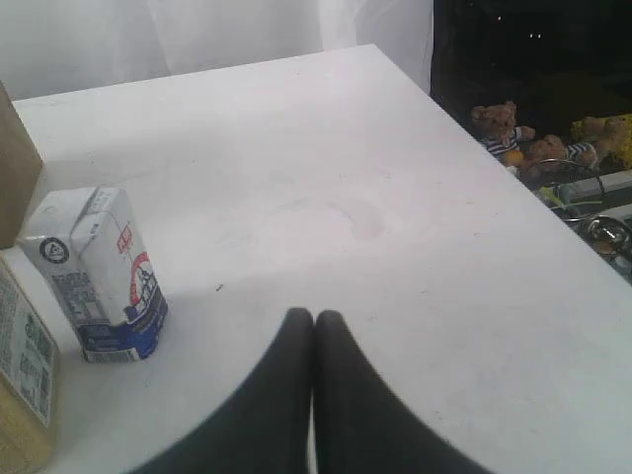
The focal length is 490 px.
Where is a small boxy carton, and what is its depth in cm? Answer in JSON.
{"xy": [100, 272], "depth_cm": 26.5}
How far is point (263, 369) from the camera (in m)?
0.087
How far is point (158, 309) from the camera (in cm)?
31.9
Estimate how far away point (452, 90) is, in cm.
185.2
